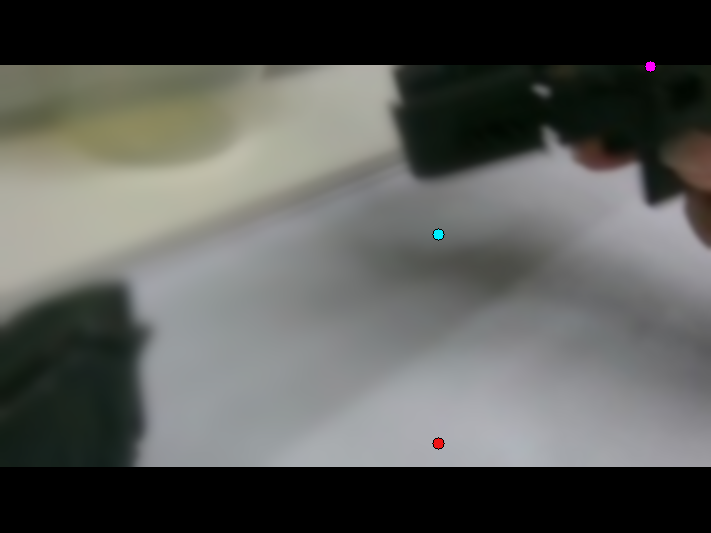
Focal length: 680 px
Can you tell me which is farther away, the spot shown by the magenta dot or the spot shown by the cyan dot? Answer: The spot shown by the cyan dot
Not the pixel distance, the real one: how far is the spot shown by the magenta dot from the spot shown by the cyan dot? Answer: 5.6 inches
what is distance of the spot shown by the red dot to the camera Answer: 8.1 inches
